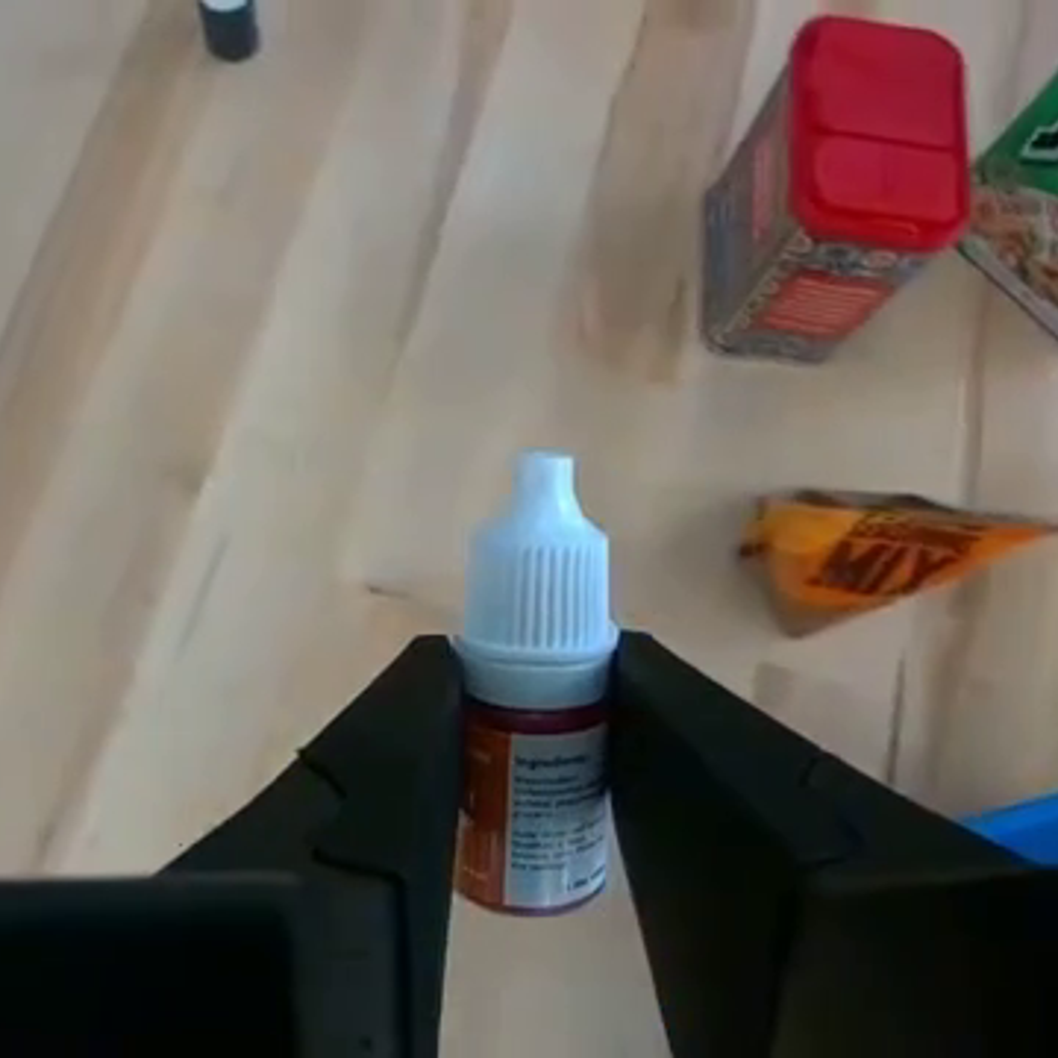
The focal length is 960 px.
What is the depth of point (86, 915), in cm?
3.5
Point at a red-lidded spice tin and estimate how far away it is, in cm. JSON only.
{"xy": [833, 180], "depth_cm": 24.0}
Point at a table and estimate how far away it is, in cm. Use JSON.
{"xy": [54, 559], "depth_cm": 28.3}
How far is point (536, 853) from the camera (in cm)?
9.9
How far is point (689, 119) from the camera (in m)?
0.338
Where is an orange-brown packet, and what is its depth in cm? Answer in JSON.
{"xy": [903, 553], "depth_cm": 24.2}
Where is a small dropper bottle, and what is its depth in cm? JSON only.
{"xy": [530, 730], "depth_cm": 9.6}
